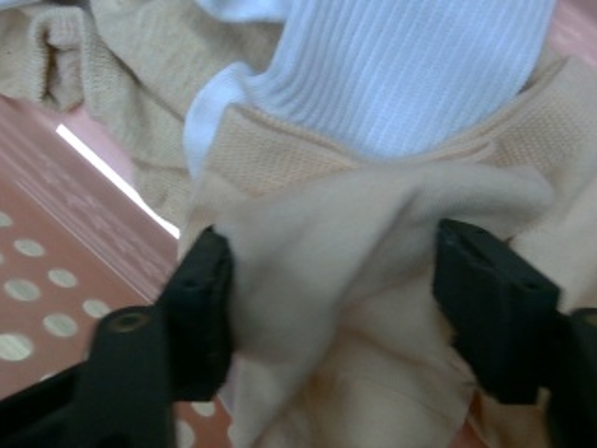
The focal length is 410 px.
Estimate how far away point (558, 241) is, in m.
0.093
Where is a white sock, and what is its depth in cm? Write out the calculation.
Position in the image: (415, 64)
Opposite edges: (202, 88), (521, 88)
Size in pixels = 521 - 202 = 319 px
Physical size ≈ 8.7 cm
Depth = focal length · physical size / size in pixels = 410 · 8.7 / 319 = 11.2 cm
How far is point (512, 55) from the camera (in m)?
0.111
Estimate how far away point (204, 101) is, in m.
0.111
